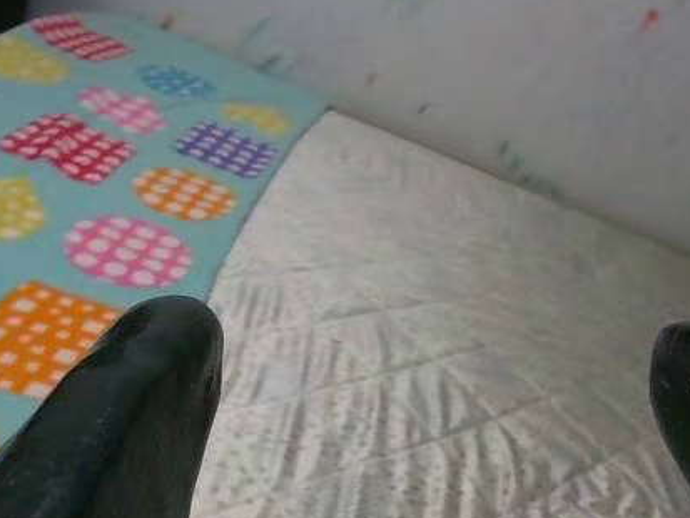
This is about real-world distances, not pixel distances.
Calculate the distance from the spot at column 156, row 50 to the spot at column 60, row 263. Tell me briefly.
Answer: Roughly 63.3 centimetres in a straight line.
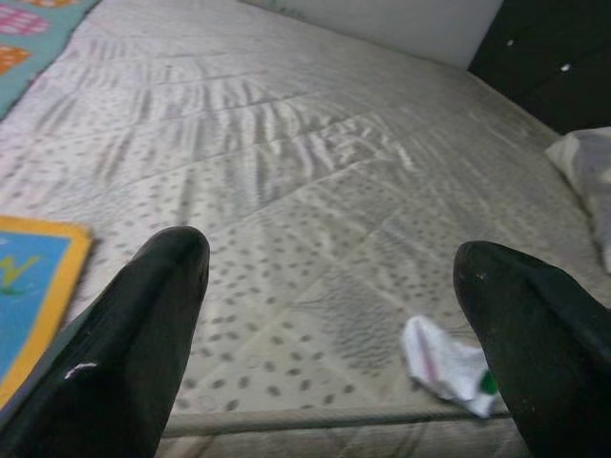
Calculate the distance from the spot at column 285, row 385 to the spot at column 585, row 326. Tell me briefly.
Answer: Roughly 22.2 centimetres in a straight line.
